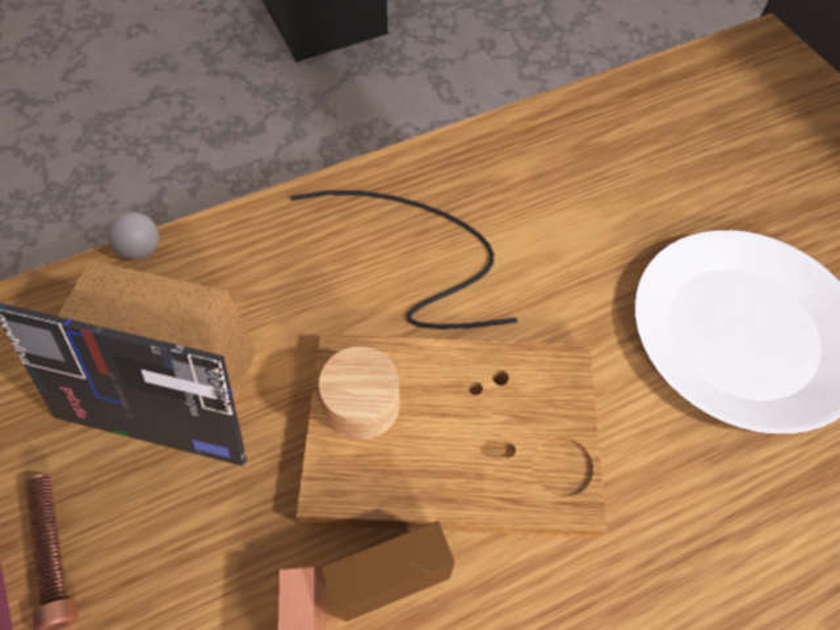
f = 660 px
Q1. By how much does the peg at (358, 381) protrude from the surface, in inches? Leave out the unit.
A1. 1.6

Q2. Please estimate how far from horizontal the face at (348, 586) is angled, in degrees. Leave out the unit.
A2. 0

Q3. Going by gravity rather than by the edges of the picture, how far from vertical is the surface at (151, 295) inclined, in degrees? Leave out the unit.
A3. 90

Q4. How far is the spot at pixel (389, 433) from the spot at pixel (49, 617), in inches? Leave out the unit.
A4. 9.4

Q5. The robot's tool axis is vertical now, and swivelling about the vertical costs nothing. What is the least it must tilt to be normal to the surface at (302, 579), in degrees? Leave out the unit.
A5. 0

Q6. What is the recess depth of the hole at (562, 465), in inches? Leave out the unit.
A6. 0.2

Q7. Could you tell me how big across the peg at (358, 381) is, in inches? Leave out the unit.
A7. 2.1

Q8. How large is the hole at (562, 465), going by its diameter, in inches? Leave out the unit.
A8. 1.7

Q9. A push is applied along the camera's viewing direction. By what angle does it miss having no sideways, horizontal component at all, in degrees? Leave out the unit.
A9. 29

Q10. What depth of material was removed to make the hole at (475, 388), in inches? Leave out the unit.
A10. 0.4

